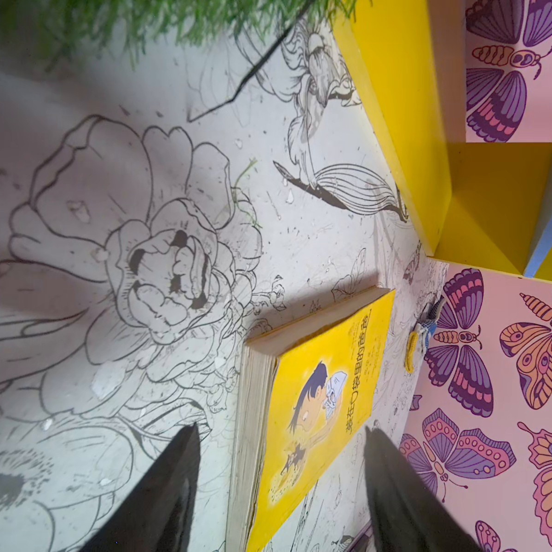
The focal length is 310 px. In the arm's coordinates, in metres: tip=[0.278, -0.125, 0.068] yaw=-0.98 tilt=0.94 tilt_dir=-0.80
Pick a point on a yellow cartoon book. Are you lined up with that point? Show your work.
Yellow cartoon book: at (312, 366)
Where the gripper would land if it went straight down: (159, 372)
Offset right in the image ≈ 0.090 m
Offset up in the image ≈ -0.040 m
Image right, in the arm's axes = (cos(yaw), sin(yaw)) = (cos(-0.98), sin(-0.98)) = (0.557, -0.830)
Image up, in the arm's axes = (-sin(yaw), cos(yaw)) = (0.830, 0.557)
Move = offset right · image right + offset up · image up = 0.090 · (0.557, -0.830) + (-0.040) · (0.830, 0.557) = (0.017, -0.097) m
New position = tip + move = (0.278, -0.125) + (0.017, -0.097) = (0.295, -0.222) m
Length of the move = √(0.017² + (-0.097)²) = 0.098 m
Lined up (within 0.02 m)? 0.098 ≥ 0.02, so no
